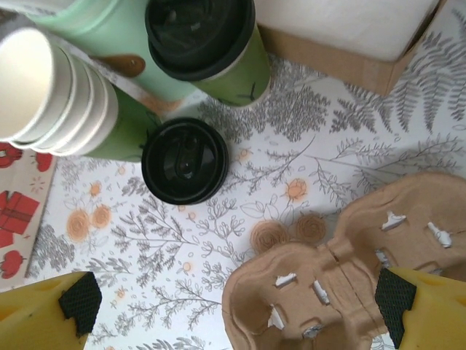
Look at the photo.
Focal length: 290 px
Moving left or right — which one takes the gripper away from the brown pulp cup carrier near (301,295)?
Left
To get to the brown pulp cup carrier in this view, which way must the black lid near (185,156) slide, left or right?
Right
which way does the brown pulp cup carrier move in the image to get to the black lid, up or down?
Up
